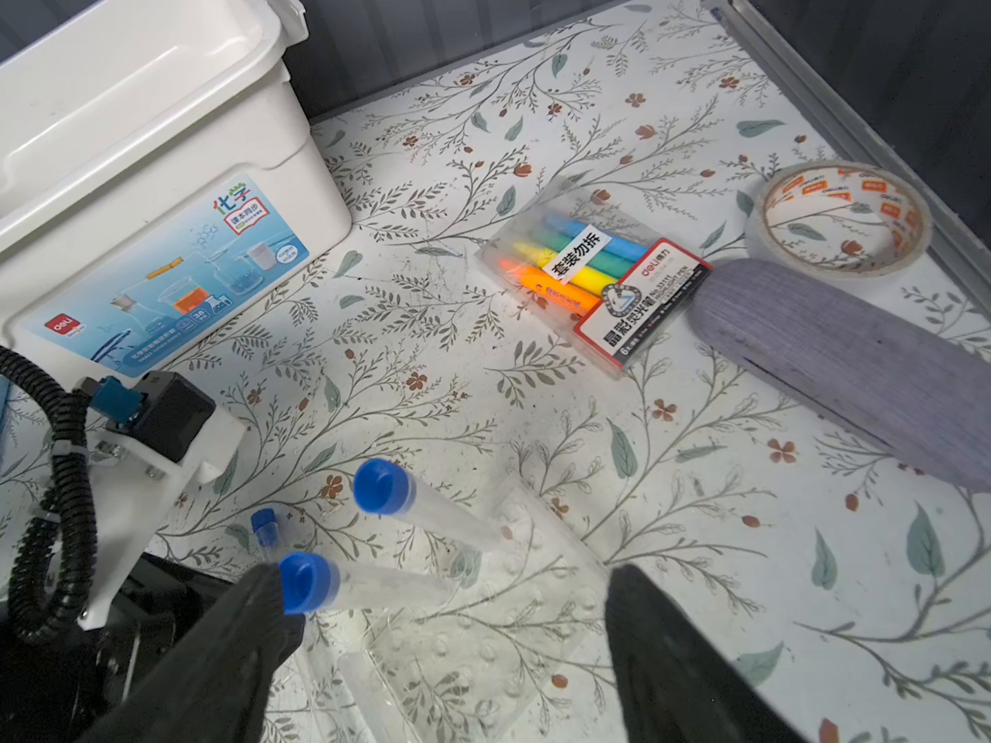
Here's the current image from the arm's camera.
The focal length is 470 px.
Suppose a toy car drives from the purple case at pixel x=869, y=374 straight to the photo's right side. Does it have to cross the middle of the photo?
1. yes
2. no
2
If the marker pack at pixel x=588, y=273 were knocked directly away from the tape roll at pixel x=840, y=220, would it slide toward the left or right edge of the picture?
1. right
2. left
2
If this photo were placed immediately to the left of another photo, would the tape roll at pixel x=840, y=220 be closer to the join than to this photo's outer edge?
1. no
2. yes
2
If the photo were mistakenly rotated 180 degrees and then flipped top-to-bottom, which side of centre would the purple case at pixel x=869, y=374 be on, left or right?
1. right
2. left
2
